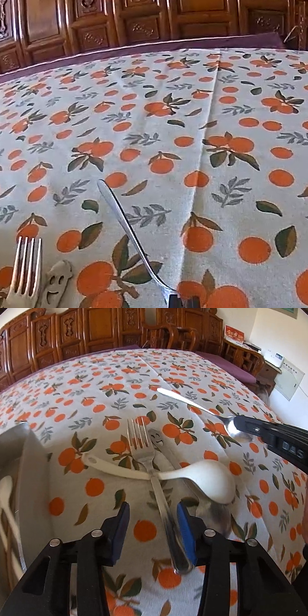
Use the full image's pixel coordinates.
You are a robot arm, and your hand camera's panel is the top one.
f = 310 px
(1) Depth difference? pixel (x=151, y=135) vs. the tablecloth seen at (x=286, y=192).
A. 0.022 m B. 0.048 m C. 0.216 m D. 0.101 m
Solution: D
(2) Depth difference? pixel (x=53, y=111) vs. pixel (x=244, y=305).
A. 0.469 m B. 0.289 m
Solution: B
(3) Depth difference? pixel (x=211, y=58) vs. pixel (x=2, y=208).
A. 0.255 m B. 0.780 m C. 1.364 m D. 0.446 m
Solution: A
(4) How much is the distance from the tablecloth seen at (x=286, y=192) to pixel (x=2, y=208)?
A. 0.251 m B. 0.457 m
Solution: A
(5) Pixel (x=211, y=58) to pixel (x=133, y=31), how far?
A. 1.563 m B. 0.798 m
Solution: B
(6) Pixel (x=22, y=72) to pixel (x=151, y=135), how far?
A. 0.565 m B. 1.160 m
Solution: B
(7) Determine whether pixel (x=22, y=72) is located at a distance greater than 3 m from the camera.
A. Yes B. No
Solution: B
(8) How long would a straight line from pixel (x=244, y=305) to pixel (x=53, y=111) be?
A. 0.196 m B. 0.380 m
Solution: B
